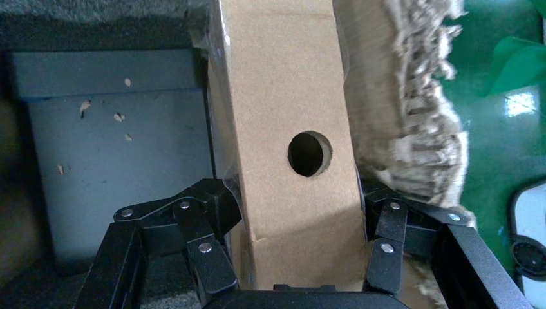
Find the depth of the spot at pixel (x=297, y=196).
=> Maybe 0.114 metres.
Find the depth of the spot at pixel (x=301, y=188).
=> Maybe 0.114 metres.
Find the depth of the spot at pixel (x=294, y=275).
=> Maybe 0.112 metres.
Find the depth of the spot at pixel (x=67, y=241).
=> Maybe 0.302 metres.
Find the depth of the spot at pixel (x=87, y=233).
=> Maybe 0.307 metres.
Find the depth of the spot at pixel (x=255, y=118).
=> Maybe 0.110 metres.
